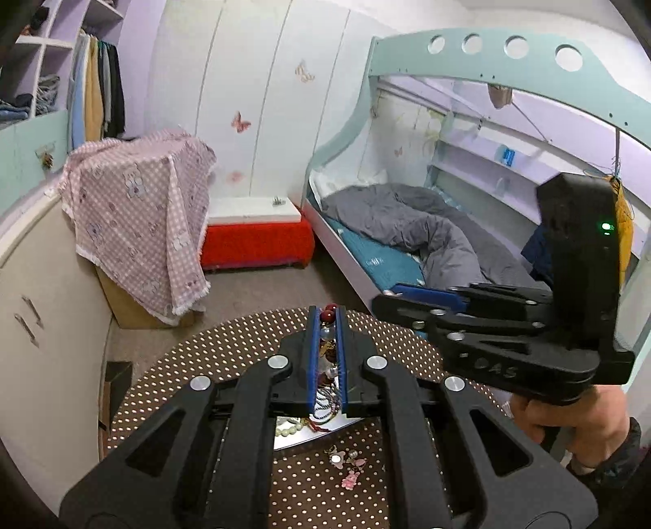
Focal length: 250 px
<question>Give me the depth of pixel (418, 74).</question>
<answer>100 centimeters.</answer>
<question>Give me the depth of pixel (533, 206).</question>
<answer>123 centimeters.</answer>
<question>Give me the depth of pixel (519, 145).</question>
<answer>130 centimeters.</answer>
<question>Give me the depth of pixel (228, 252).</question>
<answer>138 centimeters.</answer>
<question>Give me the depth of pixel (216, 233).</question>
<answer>129 centimeters.</answer>
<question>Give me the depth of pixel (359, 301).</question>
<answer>153 centimeters.</answer>
